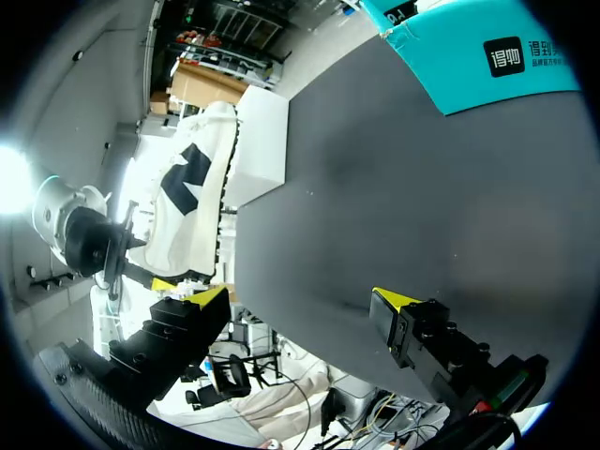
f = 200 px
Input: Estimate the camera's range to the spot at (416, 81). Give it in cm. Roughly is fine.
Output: 22cm
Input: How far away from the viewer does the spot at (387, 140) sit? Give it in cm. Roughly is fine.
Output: 28cm
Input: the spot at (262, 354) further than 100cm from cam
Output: Yes
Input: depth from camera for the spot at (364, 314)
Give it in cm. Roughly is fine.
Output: 28cm
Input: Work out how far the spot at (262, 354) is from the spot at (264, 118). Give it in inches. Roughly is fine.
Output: 80in
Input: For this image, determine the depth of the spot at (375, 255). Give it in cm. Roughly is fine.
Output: 28cm
